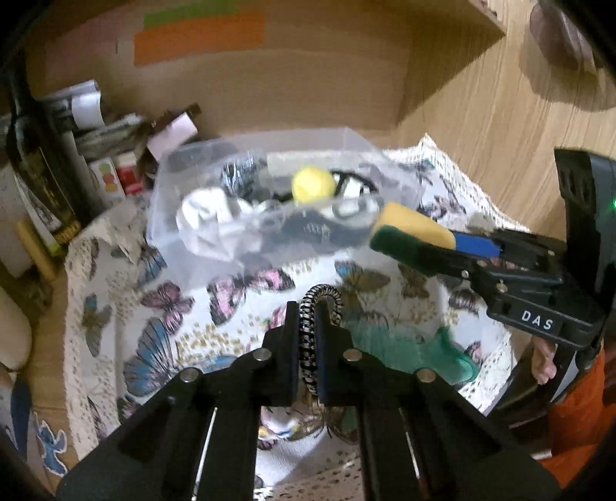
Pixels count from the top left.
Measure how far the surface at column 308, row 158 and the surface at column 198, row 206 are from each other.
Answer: Roughly 21.3 centimetres.
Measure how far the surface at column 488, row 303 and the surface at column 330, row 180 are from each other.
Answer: Roughly 19.9 centimetres.
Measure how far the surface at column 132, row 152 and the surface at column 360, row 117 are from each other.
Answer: Roughly 42.6 centimetres.
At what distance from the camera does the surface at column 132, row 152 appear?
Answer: 21.7 centimetres or so.
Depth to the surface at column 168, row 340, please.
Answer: The camera is 15.8 centimetres from the surface at column 168, row 340.
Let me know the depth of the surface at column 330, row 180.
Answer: Approximately 25.1 centimetres.
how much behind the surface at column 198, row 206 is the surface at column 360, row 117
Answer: Around 23.4 centimetres, I think.
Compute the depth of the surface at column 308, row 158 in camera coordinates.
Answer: Estimated at 35.7 centimetres.
